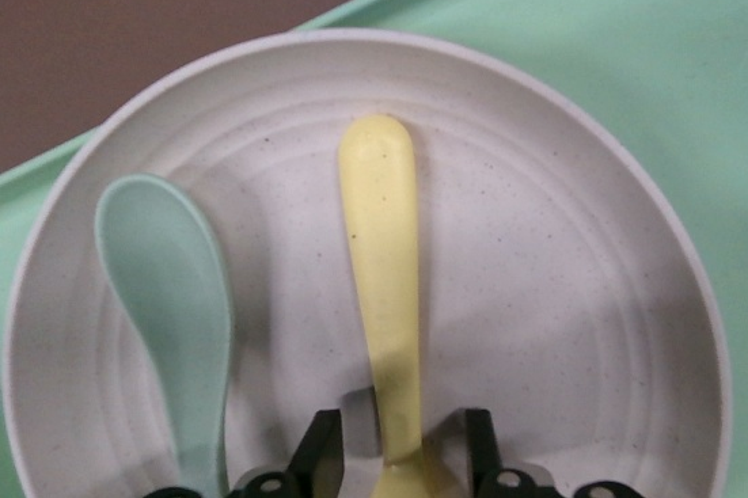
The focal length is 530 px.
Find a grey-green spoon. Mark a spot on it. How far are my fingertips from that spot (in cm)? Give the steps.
Where the fingertips would meet: pixel (403, 436), depth ≈ 16.4 cm
Grey-green spoon: pixel (160, 257), depth ≈ 14.9 cm
Ahead = object depth - fingertip depth = 14.9 - 16.4 = -1.5 cm
Right of the fingertips ≈ -6.8 cm
Down from the fingertips ≈ -5.6 cm
Straight-line distance = √(ahead² + right² + down²) = √((-1.5)² + (-6.8)² + (-5.6)²) = 8.9 cm
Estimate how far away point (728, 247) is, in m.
0.150
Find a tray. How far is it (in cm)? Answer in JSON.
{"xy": [707, 35], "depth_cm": 14.5}
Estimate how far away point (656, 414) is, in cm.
15.0
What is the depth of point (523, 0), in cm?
14.9
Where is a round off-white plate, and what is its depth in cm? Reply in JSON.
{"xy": [572, 323], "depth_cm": 15.4}
